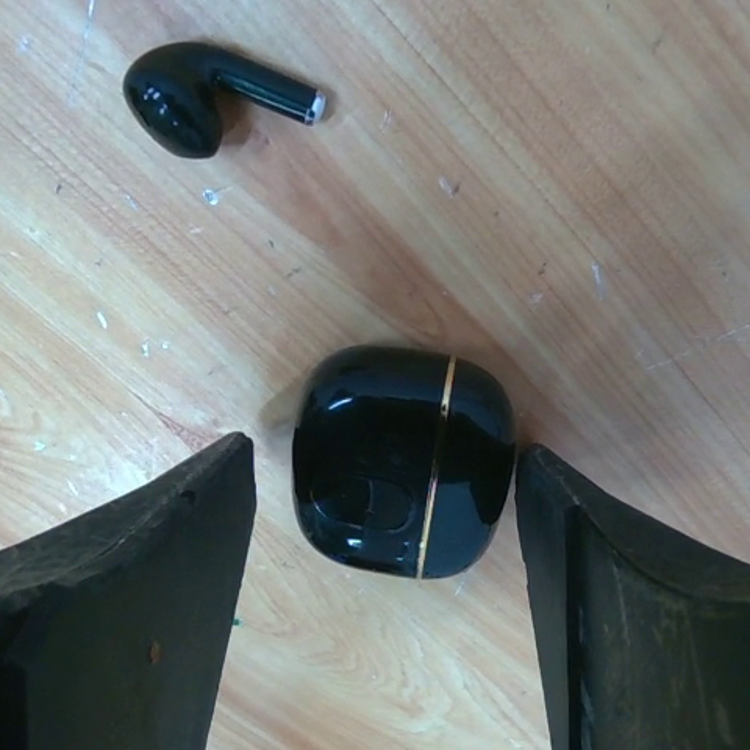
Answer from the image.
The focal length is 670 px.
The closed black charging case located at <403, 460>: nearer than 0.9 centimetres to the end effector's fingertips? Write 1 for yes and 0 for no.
0
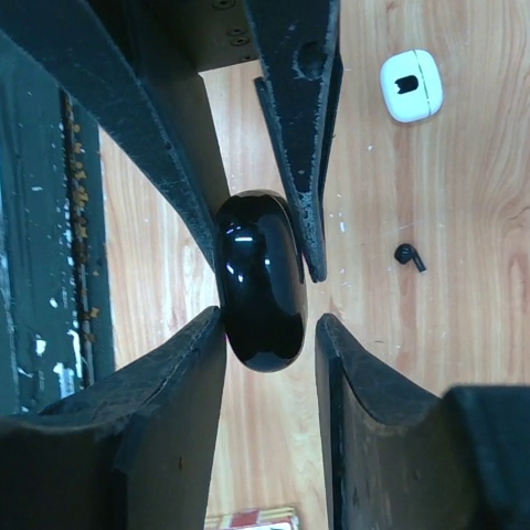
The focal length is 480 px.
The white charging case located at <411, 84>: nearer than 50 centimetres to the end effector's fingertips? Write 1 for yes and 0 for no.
1
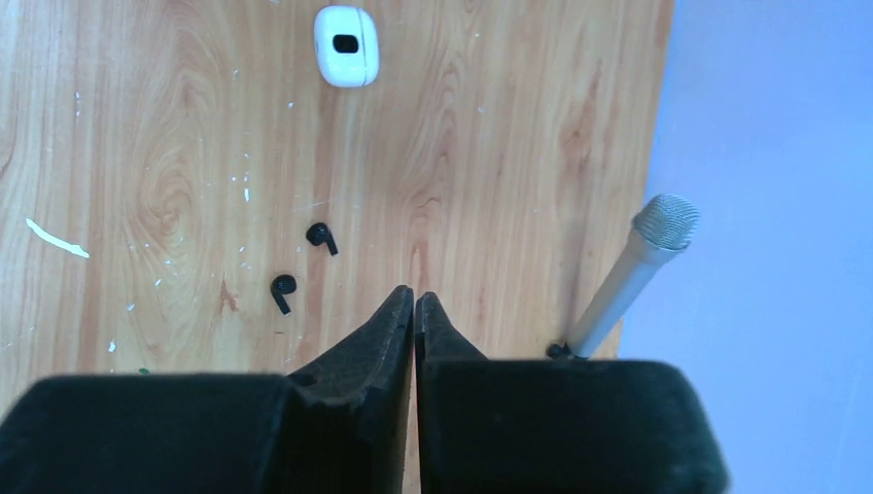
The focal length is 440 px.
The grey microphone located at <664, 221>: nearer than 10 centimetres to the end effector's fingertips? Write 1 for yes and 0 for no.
0
